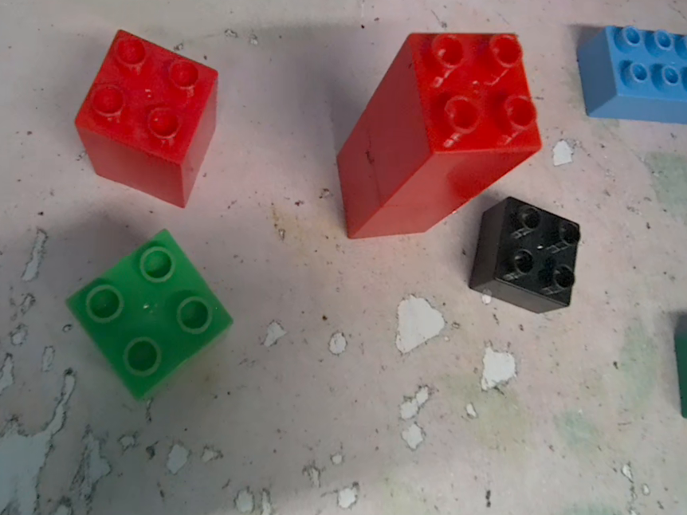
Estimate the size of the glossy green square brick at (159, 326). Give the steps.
True size ≈ 3.0 cm
Edge pixels: (115, 265), (185, 361)
Apparent size = √((185 - 115)² + (361 - 265)²) = 119 px
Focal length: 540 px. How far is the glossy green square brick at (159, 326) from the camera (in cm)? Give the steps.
Distance = focal length · true size / apparent size = 540 · 3.0 / 119 = 13.6 cm
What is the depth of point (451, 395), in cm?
19.7
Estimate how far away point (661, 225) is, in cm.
23.7
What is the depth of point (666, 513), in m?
0.21
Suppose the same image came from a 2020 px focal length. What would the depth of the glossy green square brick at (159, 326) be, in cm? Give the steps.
Distance = focal length · true size / apparent size = 2020 · 3.0 / 119 = 50.9 cm
